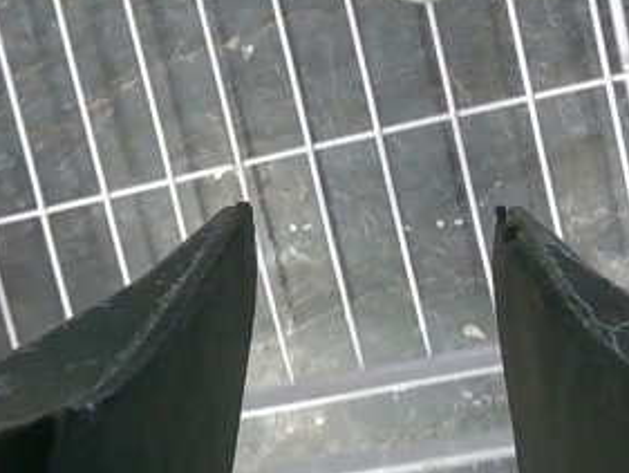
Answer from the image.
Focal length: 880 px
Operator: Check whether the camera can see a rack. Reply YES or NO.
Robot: YES.
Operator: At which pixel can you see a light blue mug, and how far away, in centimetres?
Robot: This image doesn't seem to have a light blue mug in it.
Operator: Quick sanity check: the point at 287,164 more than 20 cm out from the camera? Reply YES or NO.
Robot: YES.
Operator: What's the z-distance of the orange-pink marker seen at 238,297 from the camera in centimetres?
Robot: I'd need a view that shows the orange-pink marker, and this one doesn't.
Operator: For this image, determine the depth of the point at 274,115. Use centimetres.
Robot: About 35.5 cm from the camera.
